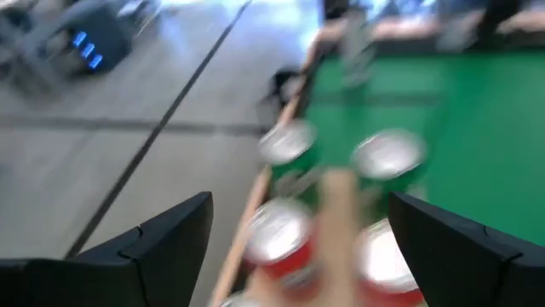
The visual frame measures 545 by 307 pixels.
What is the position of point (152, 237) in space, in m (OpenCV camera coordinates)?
(-0.030, 0.020, 0.068)

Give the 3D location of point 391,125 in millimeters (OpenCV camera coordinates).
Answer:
(223, -59, 528)

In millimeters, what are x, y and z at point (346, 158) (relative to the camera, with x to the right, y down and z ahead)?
(129, 3, 501)

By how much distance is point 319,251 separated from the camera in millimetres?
357

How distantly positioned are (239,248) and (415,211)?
347 mm

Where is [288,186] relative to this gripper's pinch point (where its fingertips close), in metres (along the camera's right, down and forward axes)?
(0.005, 0.015, 0.205)

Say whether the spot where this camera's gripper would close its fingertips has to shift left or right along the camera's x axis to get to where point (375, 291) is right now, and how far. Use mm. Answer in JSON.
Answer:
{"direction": "right", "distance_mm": 65}

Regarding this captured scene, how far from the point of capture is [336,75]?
2.186 ft

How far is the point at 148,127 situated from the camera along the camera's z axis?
7.053ft

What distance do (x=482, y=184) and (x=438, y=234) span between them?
43.4 cm

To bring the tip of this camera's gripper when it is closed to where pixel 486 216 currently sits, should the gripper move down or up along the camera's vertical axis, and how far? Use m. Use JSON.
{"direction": "down", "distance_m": 0.066}

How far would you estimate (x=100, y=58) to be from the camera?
2.933 meters

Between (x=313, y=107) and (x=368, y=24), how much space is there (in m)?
0.191

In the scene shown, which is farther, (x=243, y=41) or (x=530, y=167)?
(x=243, y=41)

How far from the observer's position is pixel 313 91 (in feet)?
2.120

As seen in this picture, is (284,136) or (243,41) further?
(243,41)

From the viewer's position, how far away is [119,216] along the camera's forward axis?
5.217ft

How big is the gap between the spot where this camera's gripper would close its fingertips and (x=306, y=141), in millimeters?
195

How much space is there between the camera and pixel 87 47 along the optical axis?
2.839 meters

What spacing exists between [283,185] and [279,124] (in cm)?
29.1

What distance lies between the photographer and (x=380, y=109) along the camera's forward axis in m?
0.563

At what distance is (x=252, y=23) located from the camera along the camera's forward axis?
10.138 ft

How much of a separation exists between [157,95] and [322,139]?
7.499ft

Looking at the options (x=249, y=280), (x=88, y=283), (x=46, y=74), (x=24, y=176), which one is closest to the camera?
(x=88, y=283)

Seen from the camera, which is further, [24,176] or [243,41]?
[243,41]

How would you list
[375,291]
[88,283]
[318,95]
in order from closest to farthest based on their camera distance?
[88,283] → [375,291] → [318,95]

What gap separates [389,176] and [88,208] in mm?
1923
